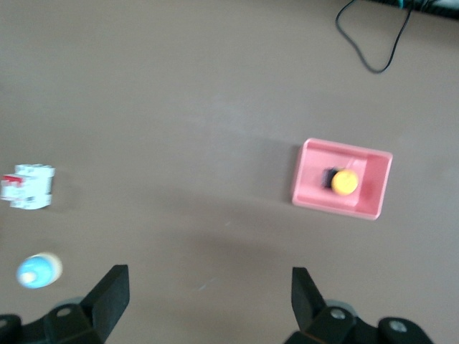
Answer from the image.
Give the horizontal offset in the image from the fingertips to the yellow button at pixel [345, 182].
7.7 inches to the right
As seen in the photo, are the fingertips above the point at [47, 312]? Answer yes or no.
Yes
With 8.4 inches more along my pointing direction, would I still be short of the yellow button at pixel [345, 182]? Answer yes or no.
Yes
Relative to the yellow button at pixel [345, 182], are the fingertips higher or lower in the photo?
Lower
